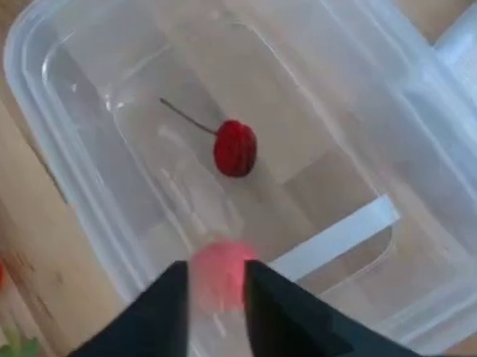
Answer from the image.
**Question:** To move the tub located at <471, 293> farther from the frame's centre, would a left or right pan of the camera help?
**Answer:** left

**Question:** Sweeping your eyes across from the left edge, would the tub located at <471, 293> be seen before or after the midpoint?
**Answer:** after

